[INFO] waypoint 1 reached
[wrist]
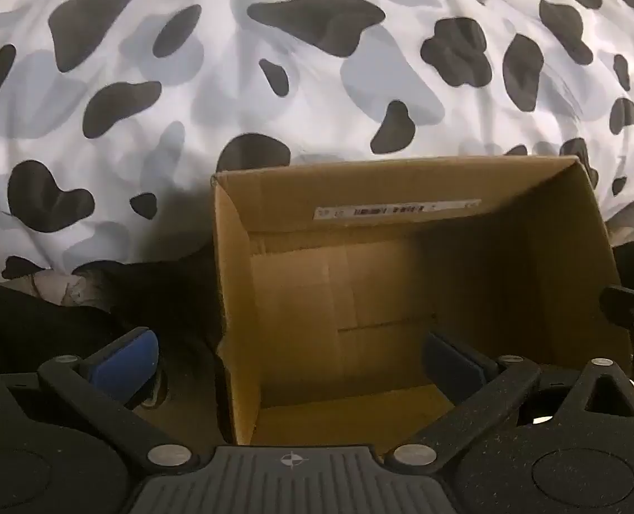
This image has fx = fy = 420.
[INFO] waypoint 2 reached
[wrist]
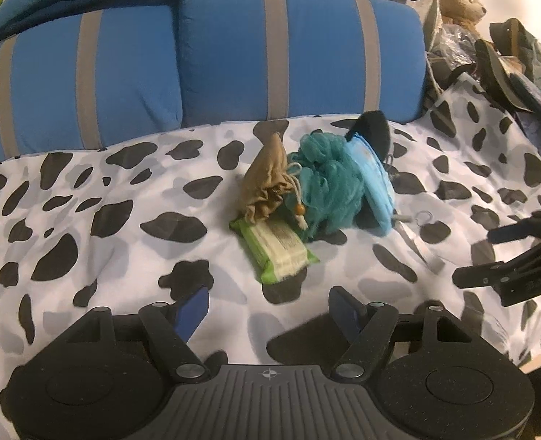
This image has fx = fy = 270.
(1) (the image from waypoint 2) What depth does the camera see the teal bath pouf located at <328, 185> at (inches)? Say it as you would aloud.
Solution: Eleven inches.
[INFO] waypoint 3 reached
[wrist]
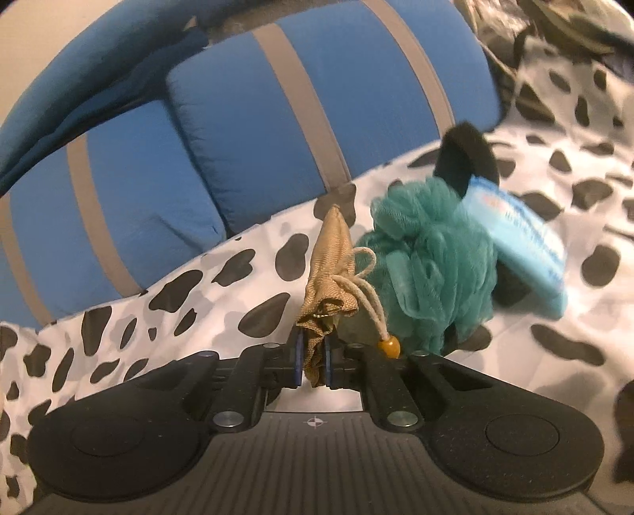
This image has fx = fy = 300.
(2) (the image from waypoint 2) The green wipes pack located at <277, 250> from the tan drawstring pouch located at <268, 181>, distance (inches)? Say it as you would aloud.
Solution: Three inches.
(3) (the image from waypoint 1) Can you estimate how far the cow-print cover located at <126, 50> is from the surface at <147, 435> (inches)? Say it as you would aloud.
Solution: Eleven inches.
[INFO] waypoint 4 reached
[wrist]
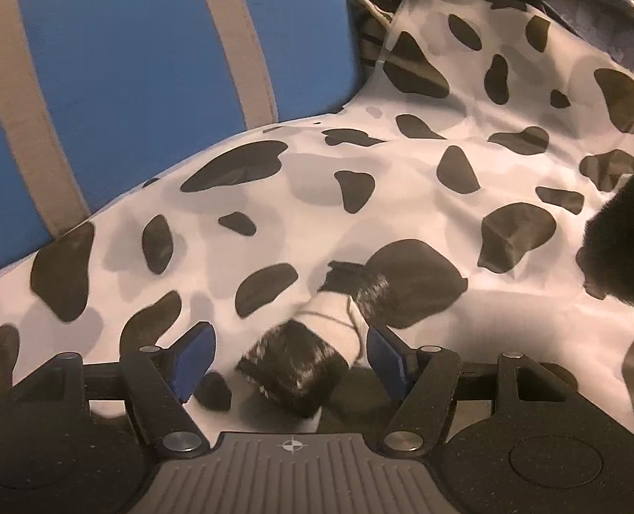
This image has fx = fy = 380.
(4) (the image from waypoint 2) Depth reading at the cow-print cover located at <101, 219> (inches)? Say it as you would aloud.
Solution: Twelve inches.
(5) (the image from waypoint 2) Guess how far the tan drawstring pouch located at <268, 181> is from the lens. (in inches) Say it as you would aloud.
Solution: Eleven inches.
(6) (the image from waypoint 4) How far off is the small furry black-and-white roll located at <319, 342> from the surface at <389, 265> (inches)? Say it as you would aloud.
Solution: Three inches.
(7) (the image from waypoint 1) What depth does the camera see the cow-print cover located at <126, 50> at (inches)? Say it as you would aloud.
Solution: Ten inches.
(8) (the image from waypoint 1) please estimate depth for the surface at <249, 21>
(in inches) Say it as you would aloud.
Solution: Eleven inches.
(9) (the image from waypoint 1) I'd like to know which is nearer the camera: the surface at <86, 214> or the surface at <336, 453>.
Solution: The surface at <336, 453>.
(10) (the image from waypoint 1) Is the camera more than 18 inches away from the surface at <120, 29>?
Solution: No.
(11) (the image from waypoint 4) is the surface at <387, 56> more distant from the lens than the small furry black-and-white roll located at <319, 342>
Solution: Yes.
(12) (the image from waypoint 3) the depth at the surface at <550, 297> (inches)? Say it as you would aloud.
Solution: Seven inches.
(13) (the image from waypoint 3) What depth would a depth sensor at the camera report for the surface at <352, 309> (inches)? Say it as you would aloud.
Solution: Six inches.
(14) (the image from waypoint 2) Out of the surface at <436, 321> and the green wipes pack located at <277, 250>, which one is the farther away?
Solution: The green wipes pack located at <277, 250>.
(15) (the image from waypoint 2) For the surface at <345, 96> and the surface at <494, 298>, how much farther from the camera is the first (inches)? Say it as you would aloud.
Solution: Eleven inches.
